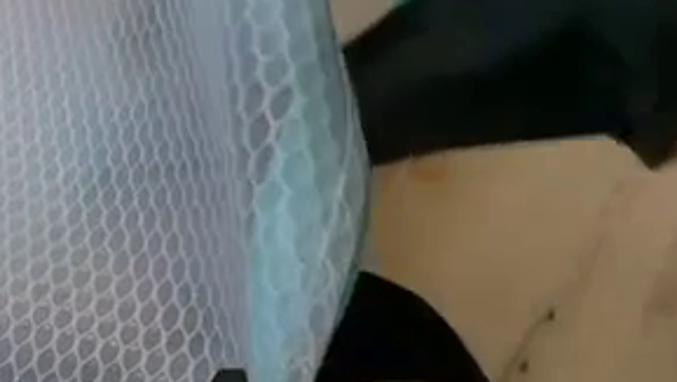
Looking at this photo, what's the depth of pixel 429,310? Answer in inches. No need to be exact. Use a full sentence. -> From where the picture was taken, pixel 429,310 is about 11 in away.
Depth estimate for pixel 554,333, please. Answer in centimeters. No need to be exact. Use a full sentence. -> Seen from the camera, pixel 554,333 lies at a depth of 33 cm.
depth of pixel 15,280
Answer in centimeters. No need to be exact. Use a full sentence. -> From the viewpoint of this photo, pixel 15,280 is 17 cm away.
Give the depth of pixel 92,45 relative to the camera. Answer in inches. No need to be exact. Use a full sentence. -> From the viewpoint of this photo, pixel 92,45 is 8 in away.
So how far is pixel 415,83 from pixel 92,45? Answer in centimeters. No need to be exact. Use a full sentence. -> The real-world distance between pixel 415,83 and pixel 92,45 is approximately 9 cm.
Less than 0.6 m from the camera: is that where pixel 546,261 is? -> Yes
